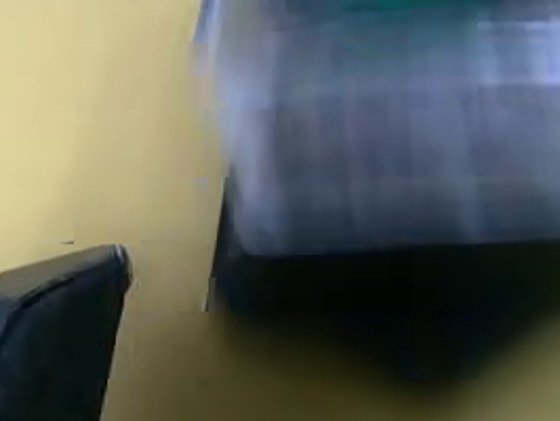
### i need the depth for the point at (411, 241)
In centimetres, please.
Its depth is about 9.2 centimetres.

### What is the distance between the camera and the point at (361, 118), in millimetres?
Looks like 88 millimetres.

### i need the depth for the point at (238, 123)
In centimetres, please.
9.3 centimetres, roughly.

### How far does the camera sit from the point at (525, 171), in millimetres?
The camera is 90 millimetres from the point at (525, 171).

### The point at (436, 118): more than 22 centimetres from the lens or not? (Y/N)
N

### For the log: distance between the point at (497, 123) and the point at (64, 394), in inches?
They're about 2.1 inches apart.

